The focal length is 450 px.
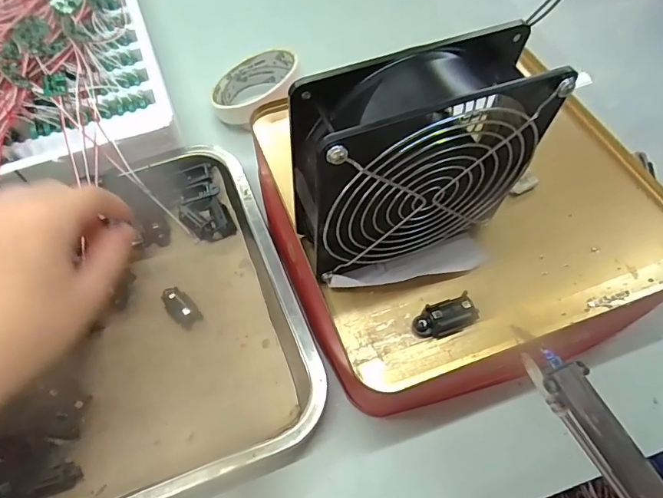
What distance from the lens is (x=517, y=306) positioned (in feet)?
0.888

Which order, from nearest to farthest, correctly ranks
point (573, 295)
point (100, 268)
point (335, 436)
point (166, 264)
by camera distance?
point (100, 268) < point (573, 295) < point (335, 436) < point (166, 264)

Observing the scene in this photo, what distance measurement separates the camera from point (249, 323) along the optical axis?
0.324 metres

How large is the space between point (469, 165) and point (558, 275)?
107 millimetres

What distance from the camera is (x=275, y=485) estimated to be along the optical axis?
0.294 m

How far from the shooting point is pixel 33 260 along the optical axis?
198 mm

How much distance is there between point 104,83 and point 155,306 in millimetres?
219

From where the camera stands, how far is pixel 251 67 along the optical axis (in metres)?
0.445

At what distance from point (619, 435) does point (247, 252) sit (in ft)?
0.837

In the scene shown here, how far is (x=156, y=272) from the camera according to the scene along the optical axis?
0.342m

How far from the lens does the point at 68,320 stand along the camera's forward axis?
0.219 m

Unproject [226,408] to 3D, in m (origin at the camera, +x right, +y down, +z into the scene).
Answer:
(-0.071, 0.107, 0.293)

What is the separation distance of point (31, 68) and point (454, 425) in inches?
16.87

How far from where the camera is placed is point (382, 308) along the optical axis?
0.268 metres

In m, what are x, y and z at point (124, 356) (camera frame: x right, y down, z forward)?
(-0.148, 0.077, 0.307)

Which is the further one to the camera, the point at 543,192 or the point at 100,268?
the point at 543,192

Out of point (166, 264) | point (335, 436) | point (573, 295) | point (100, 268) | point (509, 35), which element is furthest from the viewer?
point (166, 264)

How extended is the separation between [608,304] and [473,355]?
8.6cm

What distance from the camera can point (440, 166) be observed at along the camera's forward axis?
222 millimetres

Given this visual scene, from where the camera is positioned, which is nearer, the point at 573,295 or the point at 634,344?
the point at 573,295

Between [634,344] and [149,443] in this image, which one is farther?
[634,344]

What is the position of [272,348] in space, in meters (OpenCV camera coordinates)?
(-0.042, 0.071, 0.314)

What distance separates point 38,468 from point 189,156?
0.253 meters
